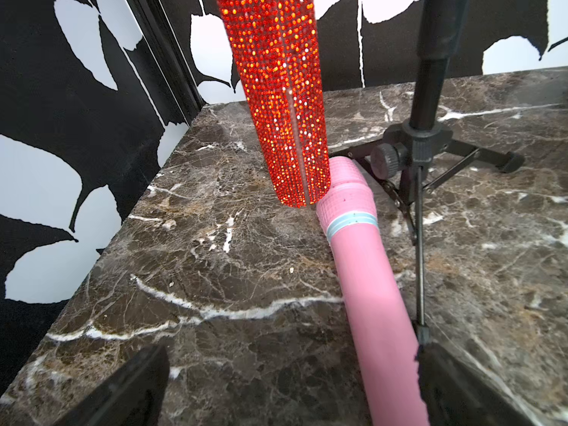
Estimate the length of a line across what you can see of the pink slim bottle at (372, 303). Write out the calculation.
Actual span ≈ 3.2 cm
Edge pixels: (346, 310), (401, 296)
Apparent span = √((401 − 346)² + (310 − 296)²) = 57 px
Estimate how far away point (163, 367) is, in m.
0.094
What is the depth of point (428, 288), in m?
0.175
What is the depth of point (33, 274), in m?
0.246
